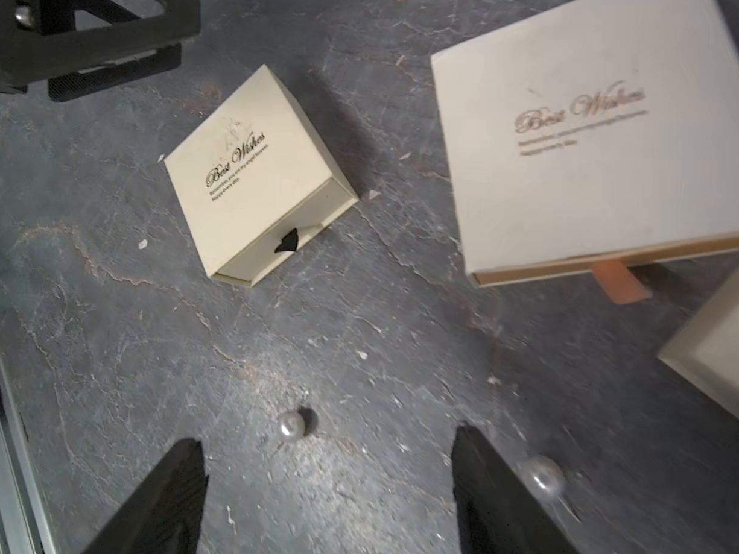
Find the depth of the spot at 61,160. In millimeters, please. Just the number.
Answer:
312
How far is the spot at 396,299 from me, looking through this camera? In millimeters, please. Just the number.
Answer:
199
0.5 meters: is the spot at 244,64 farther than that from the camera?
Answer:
No.
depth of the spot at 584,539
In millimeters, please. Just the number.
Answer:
164
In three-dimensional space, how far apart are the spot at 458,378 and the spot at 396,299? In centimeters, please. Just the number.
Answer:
4.2
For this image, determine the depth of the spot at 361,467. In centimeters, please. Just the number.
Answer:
19.2
